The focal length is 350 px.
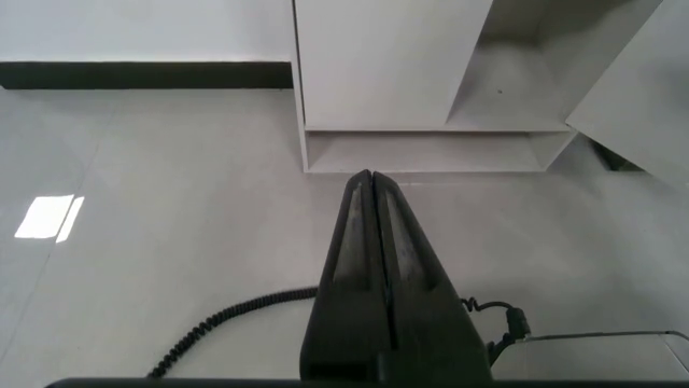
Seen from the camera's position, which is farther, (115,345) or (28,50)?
(28,50)

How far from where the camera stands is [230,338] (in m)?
0.553

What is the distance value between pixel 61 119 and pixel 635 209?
124.2 centimetres

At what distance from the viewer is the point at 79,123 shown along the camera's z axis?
76.9 centimetres

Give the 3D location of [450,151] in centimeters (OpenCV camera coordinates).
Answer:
(23.2, -10.5, 75.9)

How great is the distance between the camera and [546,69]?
71.8 centimetres

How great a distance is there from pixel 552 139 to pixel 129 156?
0.867 metres

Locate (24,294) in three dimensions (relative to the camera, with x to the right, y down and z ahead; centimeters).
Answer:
(-53.9, 15.9, 59.8)

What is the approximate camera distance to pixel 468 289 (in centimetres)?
62.9

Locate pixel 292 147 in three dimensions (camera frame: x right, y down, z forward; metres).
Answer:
(-0.107, -0.114, 0.759)

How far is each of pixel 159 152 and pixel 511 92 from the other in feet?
2.388

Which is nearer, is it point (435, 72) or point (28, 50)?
point (435, 72)

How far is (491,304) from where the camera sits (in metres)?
0.611

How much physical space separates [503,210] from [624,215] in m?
0.258

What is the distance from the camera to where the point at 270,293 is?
0.605 meters

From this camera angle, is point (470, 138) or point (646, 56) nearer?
point (646, 56)

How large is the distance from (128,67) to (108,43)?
5.7cm

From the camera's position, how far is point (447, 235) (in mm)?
678

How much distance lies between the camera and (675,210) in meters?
0.728

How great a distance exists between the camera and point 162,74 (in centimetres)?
81.5

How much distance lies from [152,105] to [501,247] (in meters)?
0.804
